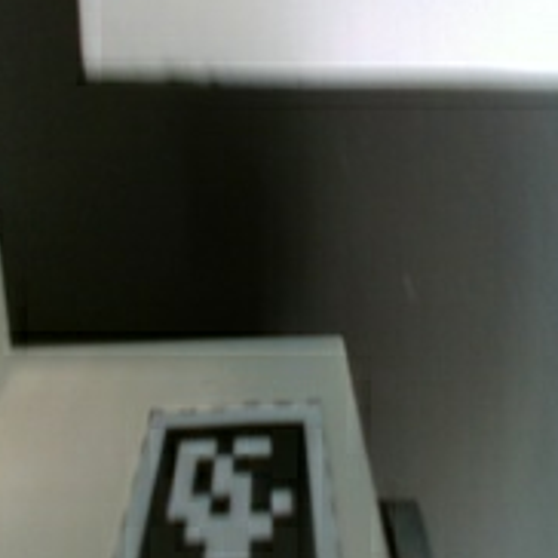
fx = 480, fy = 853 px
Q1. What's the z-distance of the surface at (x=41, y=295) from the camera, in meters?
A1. That's 0.094 m.

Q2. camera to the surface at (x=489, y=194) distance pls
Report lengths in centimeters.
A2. It's about 9.3 cm away.

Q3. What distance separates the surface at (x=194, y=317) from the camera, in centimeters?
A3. Depth: 9.6 cm.

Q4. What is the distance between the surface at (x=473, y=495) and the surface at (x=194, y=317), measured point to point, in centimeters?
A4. Close to 6.4 cm.

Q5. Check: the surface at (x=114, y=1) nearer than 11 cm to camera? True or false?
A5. true

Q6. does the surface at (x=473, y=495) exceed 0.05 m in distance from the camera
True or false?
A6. true

